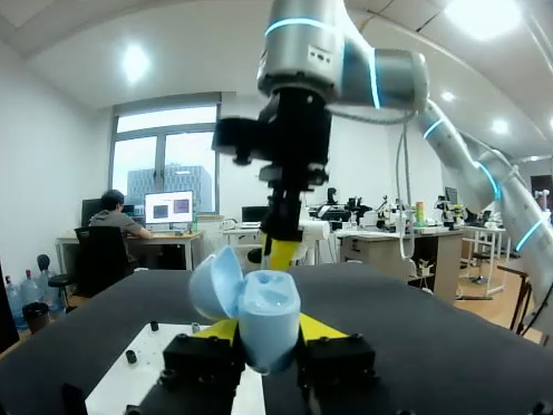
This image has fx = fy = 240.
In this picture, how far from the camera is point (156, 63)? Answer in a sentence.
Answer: In this image, the depth of point (156, 63) is roughly 1.87m.
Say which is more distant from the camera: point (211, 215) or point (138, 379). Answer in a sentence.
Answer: For point (211, 215) versus point (138, 379), the deeper object is point (211, 215).
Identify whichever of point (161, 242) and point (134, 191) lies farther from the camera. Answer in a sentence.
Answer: Given point (161, 242) and point (134, 191), the farther one from the lens is point (134, 191).
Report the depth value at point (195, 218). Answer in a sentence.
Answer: The z-distance from the camera to point (195, 218) is 2.40m.
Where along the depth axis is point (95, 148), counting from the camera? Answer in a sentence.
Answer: Point (95, 148) lies at roughly 2.48m from the camera.
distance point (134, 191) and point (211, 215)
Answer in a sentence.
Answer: Point (211, 215) lies at a distance from point (134, 191) of about 1.18m.
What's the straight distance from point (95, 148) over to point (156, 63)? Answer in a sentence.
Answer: Point (95, 148) and point (156, 63) are 1.56m apart.
